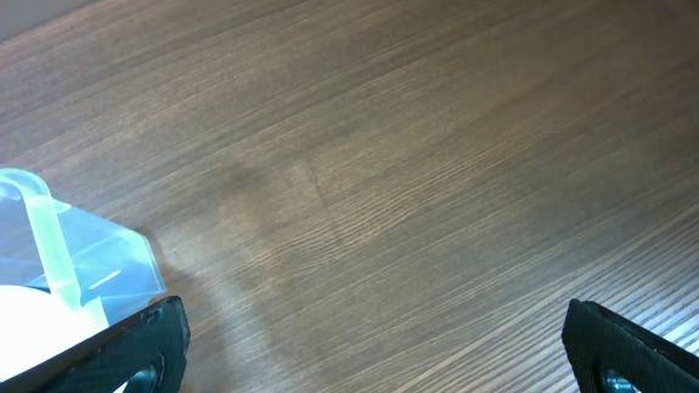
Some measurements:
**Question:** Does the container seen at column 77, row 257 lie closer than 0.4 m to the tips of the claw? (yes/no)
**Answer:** Yes

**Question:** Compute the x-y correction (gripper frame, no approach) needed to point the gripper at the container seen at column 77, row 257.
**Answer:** Left by 0.205 m, down by 0.087 m

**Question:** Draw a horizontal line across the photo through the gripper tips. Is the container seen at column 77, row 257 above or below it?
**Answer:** Above

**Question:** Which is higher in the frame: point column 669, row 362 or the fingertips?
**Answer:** The fingertips

